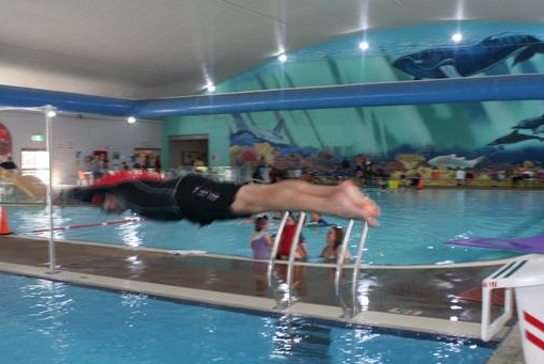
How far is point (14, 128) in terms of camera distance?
23089mm

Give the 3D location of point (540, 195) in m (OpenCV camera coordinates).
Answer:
(9.40, 0.48, 18.17)

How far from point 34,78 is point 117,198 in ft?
64.7

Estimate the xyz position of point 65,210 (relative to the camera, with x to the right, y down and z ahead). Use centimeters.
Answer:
(-651, 91, 1712)

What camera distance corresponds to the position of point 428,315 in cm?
485

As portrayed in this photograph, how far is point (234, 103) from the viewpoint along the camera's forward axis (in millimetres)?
19707

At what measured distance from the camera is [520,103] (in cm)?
2208

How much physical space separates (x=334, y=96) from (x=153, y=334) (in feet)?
47.1

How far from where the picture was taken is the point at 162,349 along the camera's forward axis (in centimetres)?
445

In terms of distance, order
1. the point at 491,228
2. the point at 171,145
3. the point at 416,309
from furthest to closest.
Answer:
1. the point at 171,145
2. the point at 491,228
3. the point at 416,309

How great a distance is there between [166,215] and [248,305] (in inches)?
88.1

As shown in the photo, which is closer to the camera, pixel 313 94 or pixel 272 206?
pixel 272 206

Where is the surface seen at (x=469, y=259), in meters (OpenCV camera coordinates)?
(3.17, 1.25, 8.35)

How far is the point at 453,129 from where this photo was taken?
23597mm

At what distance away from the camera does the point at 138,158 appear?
28629 millimetres

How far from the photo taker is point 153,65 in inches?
899

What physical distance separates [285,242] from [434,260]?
2540 millimetres

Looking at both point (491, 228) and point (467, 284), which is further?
point (491, 228)

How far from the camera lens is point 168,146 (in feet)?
101

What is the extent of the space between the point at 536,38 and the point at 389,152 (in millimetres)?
7838

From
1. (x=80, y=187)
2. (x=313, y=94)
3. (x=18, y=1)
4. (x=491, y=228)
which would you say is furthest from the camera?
(x=313, y=94)

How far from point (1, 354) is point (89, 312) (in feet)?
3.73

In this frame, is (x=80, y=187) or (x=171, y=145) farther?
(x=171, y=145)
